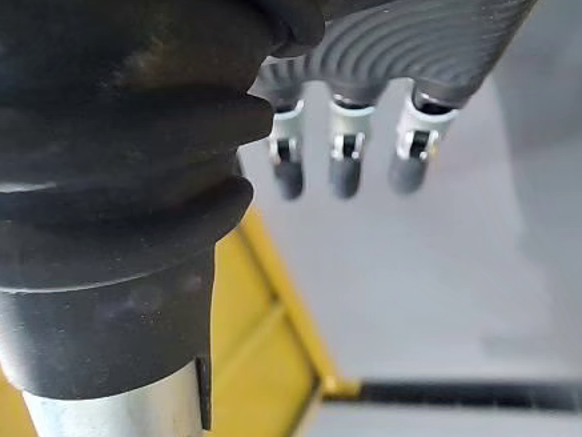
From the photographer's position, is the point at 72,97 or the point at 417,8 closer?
the point at 72,97

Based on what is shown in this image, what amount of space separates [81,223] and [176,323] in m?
0.026

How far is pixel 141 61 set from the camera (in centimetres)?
5.3

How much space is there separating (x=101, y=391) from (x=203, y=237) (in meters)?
0.035

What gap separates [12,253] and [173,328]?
1.18 inches

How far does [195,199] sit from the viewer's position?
6.8 centimetres

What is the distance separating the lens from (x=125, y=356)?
0.237ft

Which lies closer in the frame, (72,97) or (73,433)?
(72,97)

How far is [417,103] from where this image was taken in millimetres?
151

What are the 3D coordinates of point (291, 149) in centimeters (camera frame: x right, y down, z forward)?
(0.0, -2.9, 17.5)

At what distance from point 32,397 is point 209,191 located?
0.052 meters

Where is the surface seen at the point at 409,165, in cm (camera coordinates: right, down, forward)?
(5.7, -2.5, 19.4)

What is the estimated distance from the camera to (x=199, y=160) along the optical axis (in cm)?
6.3

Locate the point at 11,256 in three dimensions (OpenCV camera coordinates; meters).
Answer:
(-0.038, 0.005, 0.055)

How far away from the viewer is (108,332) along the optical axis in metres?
0.069

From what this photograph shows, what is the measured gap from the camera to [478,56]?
0.355 feet

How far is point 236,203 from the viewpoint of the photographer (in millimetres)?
75

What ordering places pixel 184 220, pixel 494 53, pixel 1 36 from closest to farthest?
pixel 1 36, pixel 184 220, pixel 494 53

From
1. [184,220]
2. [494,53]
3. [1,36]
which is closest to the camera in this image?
[1,36]

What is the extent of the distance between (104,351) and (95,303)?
1.0 cm

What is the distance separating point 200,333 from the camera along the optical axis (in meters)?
0.081

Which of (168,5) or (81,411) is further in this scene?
(81,411)

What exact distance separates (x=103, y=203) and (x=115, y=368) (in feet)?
0.109
